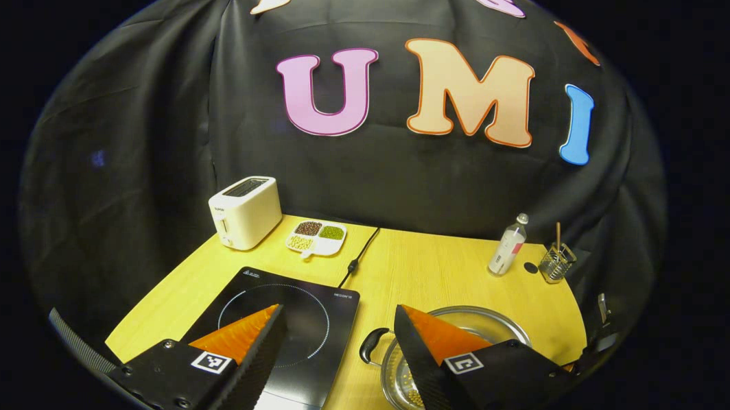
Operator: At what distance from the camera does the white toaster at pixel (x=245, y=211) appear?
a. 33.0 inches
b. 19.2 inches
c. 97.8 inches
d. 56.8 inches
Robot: b
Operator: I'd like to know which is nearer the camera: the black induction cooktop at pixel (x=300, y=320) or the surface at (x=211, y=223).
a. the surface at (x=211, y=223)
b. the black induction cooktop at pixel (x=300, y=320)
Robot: b
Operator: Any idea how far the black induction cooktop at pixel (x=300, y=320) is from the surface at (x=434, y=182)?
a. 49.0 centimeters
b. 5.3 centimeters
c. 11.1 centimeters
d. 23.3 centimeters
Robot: a
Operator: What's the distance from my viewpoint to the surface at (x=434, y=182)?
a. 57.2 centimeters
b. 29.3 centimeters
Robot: a
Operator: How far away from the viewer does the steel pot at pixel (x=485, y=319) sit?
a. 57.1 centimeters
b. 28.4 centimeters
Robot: b
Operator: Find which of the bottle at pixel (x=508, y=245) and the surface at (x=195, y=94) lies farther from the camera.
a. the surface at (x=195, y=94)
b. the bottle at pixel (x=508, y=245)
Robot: a
